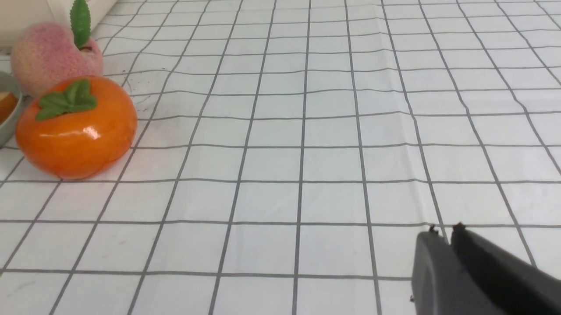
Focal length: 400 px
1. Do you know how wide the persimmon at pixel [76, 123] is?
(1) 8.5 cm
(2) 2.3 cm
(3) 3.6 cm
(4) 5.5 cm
(1)
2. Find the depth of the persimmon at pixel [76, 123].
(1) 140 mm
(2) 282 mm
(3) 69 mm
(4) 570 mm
(2)
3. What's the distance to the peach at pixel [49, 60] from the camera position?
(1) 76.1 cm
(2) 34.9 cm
(2)
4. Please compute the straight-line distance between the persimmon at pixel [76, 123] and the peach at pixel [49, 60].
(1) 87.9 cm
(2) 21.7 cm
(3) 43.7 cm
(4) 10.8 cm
(4)
